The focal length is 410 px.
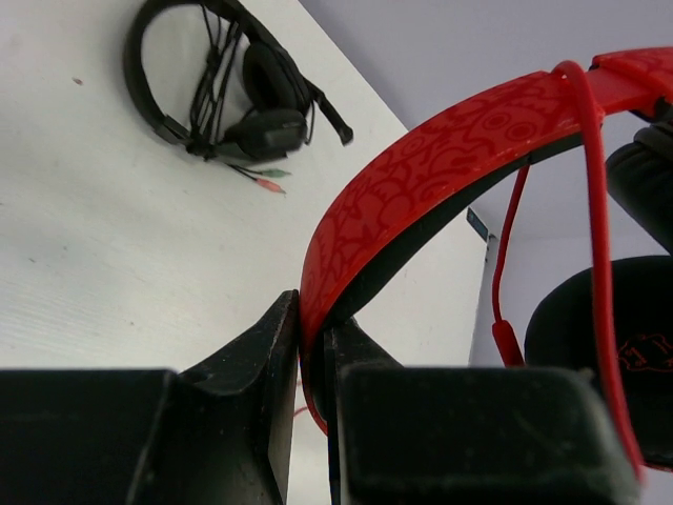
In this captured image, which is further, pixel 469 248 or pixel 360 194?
pixel 469 248

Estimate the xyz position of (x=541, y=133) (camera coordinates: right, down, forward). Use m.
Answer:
(0.045, -0.026, 0.087)

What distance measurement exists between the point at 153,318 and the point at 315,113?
33.8 centimetres

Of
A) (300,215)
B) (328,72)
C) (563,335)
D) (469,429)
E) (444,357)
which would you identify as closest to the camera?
(469,429)

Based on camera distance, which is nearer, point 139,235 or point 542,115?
point 542,115

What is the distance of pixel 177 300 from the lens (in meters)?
0.408

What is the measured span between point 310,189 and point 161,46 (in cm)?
23.3

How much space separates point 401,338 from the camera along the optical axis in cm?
67.8

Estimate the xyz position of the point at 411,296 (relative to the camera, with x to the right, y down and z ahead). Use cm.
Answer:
(14.1, 6.8, 70.4)

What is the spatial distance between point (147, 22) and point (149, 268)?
0.727 ft

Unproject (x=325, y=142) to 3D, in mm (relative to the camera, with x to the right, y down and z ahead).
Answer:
(-4, -157, 568)

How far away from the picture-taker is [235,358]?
0.084m

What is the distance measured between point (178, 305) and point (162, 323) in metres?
0.023

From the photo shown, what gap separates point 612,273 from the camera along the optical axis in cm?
17.2

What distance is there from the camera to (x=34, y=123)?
32.9 cm

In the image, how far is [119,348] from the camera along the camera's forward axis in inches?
14.47

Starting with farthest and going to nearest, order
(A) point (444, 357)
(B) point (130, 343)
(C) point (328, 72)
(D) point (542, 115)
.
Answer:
(A) point (444, 357) > (C) point (328, 72) > (B) point (130, 343) > (D) point (542, 115)

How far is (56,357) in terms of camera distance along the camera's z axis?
13.10 inches

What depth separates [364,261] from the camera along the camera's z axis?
0.101m

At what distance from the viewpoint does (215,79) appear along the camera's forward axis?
44.0 cm

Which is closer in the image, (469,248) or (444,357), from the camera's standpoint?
(444,357)

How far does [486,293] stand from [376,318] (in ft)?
1.397

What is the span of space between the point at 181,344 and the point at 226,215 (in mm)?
144
